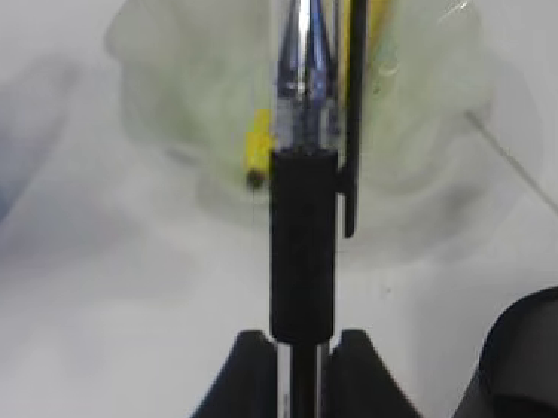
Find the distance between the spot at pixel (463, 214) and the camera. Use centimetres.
It's about 42.1 cm away.
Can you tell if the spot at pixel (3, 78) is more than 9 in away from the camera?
yes
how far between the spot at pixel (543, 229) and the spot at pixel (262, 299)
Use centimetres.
Approximately 16.6 cm.
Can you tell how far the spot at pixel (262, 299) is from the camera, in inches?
Around 15.3 in.
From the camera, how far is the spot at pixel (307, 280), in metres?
Its depth is about 0.108 m.
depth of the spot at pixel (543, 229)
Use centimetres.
About 41.3 cm from the camera.
